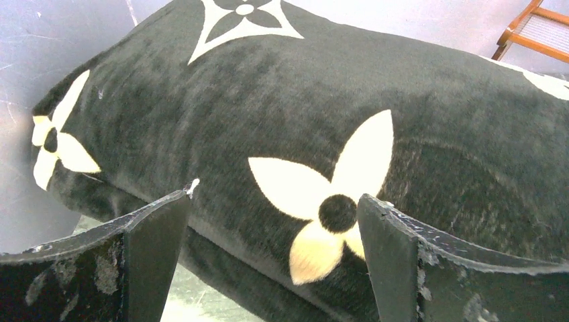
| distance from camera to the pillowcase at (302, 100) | 25.1 cm |
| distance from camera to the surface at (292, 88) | 25.9 cm |
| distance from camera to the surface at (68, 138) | 31.9 cm |
